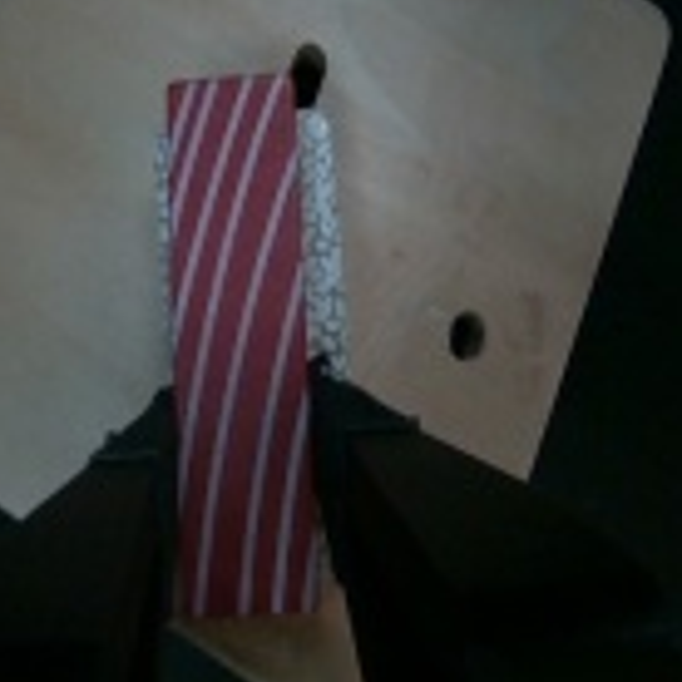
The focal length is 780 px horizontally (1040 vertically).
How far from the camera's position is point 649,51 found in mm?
194

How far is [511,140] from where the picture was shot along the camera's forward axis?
187mm

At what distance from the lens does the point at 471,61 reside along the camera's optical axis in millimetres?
187

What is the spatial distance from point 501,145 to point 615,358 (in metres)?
0.113

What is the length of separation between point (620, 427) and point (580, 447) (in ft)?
0.049

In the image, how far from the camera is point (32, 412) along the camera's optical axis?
16.8cm

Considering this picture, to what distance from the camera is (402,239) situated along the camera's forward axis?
18.1 cm

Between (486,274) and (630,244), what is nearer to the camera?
(486,274)

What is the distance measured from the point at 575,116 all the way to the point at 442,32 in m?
0.034

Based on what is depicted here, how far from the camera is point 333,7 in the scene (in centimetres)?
18.4

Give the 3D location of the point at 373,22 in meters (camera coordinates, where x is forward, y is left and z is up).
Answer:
(0.185, -0.007, 0.057)

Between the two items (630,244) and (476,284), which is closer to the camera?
(476,284)

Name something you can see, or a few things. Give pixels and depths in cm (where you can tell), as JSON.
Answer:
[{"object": "salmon sushi", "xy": [254, 333]}, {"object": "light wooden board", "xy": [66, 210], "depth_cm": 17.2}]

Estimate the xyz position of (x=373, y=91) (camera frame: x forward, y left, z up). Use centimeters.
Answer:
(18.3, -0.7, 4.4)

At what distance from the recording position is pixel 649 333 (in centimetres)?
28.0

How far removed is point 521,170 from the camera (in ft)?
0.612

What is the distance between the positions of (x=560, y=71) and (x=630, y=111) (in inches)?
0.70
